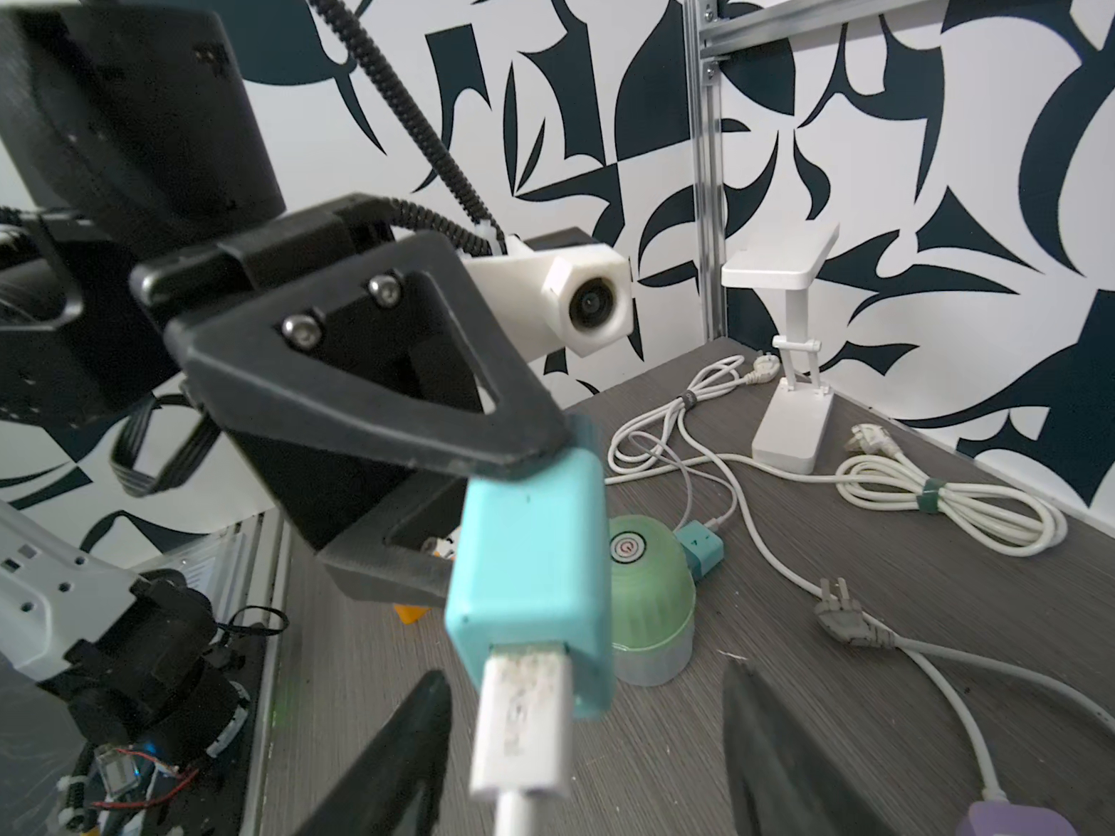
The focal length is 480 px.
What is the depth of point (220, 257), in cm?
11.7
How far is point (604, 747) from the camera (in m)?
0.356
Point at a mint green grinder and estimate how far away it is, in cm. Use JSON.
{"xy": [649, 580], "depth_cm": 32.9}
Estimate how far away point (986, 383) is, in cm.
49.5
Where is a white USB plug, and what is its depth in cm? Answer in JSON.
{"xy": [523, 728], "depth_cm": 7.0}
